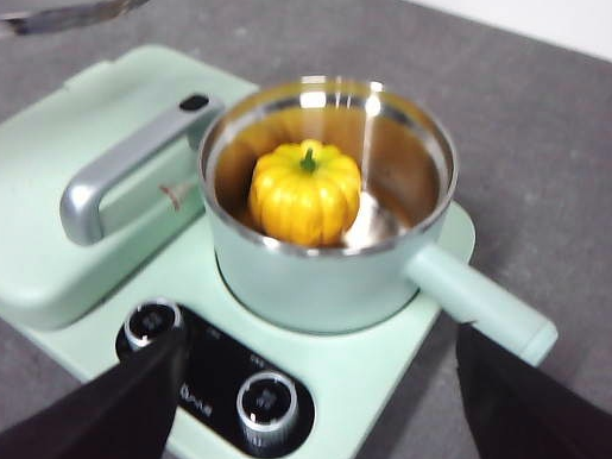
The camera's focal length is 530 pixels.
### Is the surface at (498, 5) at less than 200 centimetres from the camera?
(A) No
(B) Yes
(B) Yes

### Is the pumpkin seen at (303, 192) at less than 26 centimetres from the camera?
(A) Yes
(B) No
(B) No

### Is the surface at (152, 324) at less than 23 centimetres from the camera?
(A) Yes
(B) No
(B) No

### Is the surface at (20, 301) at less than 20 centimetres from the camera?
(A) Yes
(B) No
(B) No

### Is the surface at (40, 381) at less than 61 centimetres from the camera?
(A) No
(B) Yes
(B) Yes

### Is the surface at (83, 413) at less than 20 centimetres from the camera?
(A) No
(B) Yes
(B) Yes

